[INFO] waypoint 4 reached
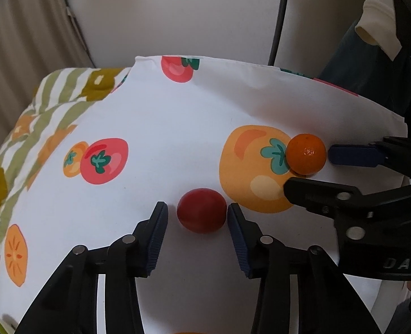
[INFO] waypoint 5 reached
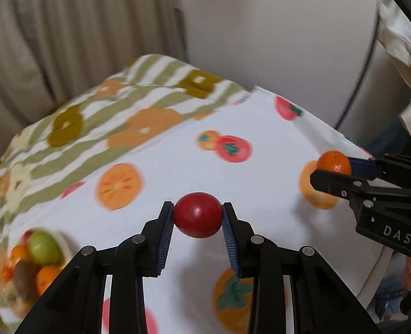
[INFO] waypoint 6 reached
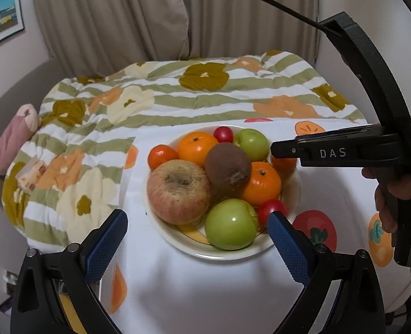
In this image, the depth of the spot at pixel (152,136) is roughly 32.4 cm.
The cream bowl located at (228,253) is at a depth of 15.5 cm.
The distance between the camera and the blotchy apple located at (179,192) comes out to 16.2 cm.
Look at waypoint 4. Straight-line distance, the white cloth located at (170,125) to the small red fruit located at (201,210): 10.7 cm.
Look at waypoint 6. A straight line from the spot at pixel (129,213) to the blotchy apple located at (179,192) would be 10.4 cm long.
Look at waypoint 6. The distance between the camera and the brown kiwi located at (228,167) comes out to 16.6 cm.
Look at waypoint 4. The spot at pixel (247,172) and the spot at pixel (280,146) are 4.6 cm apart.
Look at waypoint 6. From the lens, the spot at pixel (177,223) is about 17.2 cm away.
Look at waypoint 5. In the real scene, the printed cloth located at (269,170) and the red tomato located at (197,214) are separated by 18.7 cm, point to point.
